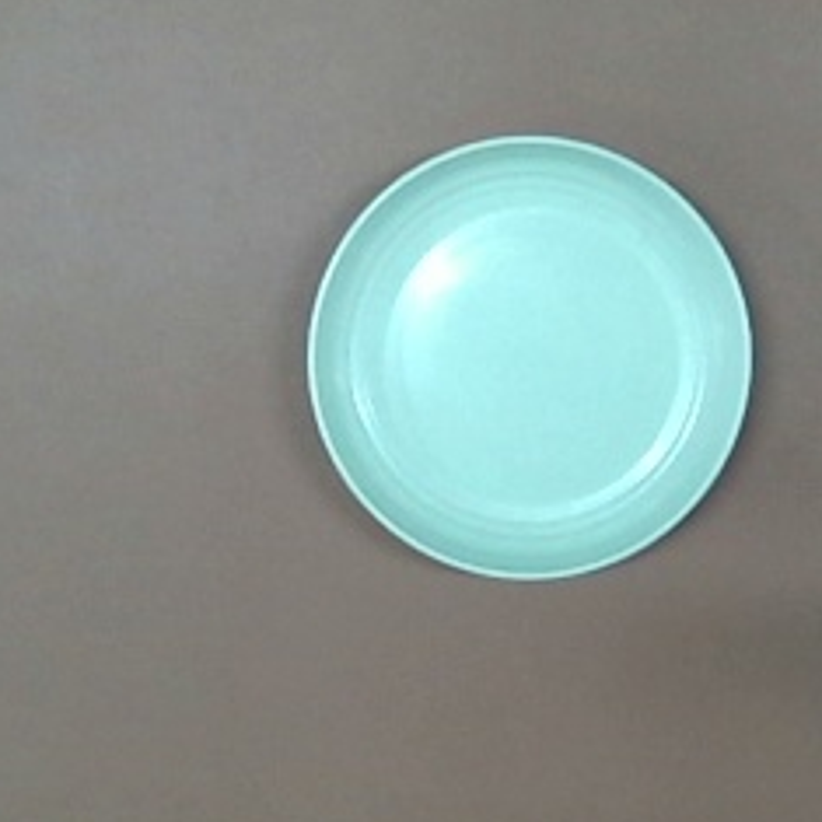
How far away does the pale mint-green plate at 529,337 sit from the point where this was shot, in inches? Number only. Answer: 24.8
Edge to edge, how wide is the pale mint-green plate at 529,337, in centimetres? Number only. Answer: 19.8
